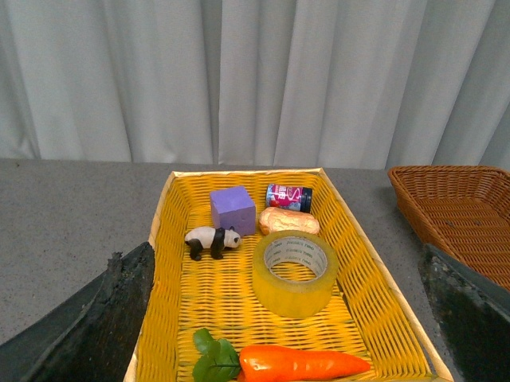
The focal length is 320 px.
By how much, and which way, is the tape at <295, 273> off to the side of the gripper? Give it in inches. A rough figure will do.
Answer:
2 inches right
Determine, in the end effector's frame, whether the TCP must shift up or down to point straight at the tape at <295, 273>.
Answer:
down
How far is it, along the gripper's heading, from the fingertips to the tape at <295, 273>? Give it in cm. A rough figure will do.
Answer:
26 centimetres
